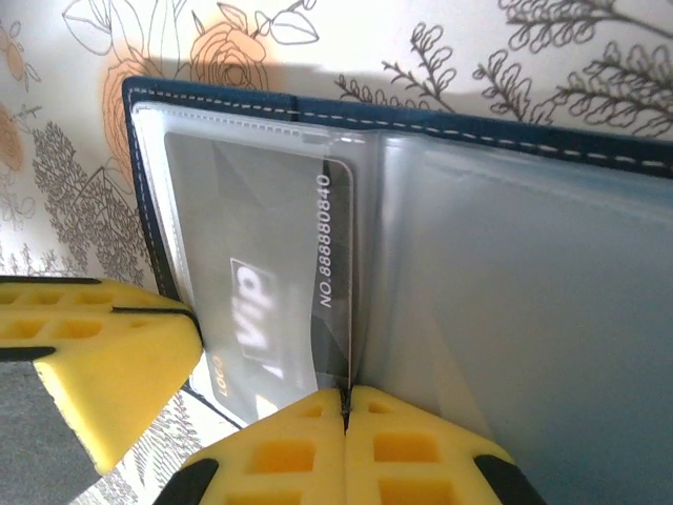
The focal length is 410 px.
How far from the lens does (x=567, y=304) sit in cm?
6.1

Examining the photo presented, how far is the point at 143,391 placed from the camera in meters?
0.107

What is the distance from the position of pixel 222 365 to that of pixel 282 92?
8.0 cm

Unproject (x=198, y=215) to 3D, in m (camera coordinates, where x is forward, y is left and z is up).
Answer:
(0.097, 0.034, 0.009)

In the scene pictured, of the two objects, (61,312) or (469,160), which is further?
(61,312)

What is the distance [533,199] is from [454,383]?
0.037 m

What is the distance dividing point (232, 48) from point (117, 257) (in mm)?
98

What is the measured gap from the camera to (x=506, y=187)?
0.061 metres

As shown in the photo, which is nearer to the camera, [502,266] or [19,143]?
[502,266]

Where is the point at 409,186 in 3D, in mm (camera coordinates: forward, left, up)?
(69, -12, 11)

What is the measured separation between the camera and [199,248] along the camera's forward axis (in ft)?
0.339

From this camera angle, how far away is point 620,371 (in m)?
0.059

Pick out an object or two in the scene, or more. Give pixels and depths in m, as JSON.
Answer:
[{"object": "grey card", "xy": [252, 263], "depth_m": 0.092}]

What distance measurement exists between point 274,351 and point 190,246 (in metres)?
0.035

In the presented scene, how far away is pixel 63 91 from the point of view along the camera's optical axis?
0.451 ft

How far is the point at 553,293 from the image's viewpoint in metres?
0.061

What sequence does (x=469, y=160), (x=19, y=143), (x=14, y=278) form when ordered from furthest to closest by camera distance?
(x=19, y=143), (x=14, y=278), (x=469, y=160)

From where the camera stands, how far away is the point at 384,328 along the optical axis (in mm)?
82
